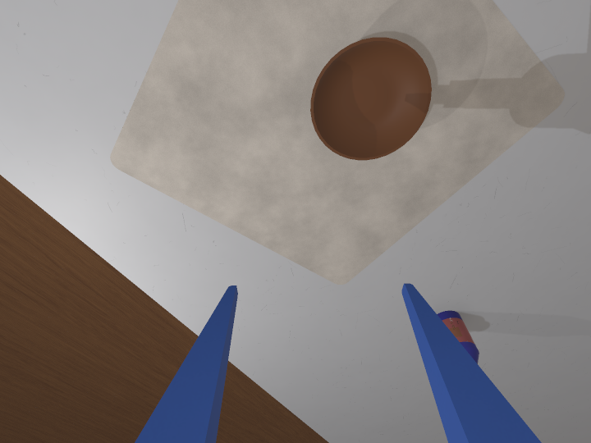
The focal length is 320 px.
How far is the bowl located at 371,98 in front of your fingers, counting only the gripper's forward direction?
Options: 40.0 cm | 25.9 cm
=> 25.9 cm
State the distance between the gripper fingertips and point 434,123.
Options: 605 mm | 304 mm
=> 304 mm
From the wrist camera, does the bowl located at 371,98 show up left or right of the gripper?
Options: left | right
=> right
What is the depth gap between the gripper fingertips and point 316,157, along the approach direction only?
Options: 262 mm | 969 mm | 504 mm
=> 262 mm
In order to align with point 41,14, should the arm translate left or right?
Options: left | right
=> left
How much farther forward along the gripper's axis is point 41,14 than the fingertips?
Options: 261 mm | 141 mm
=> 261 mm
